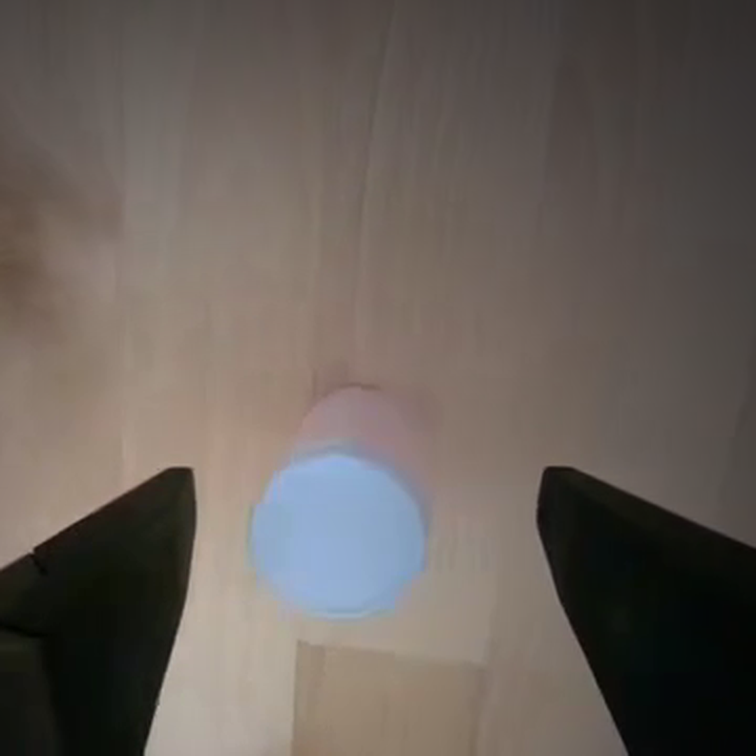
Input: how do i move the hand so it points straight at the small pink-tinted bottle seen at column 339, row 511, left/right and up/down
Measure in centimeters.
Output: left: 0.4 and down: 0.0
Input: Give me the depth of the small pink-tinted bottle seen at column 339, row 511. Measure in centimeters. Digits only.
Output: 10.8
